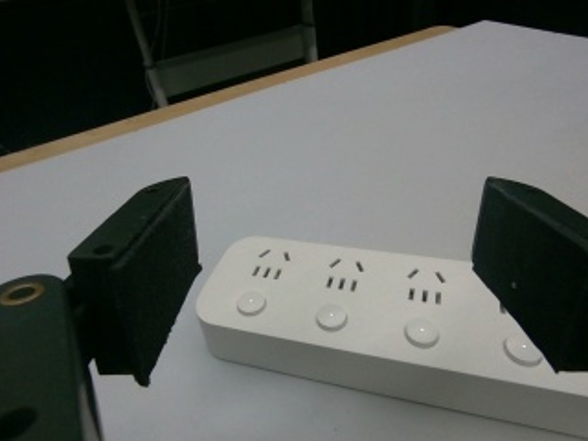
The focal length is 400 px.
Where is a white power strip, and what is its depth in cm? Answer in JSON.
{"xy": [384, 324], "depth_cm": 18.9}
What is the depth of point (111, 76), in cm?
155.6
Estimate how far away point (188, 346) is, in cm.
22.4
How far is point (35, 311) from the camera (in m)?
0.065
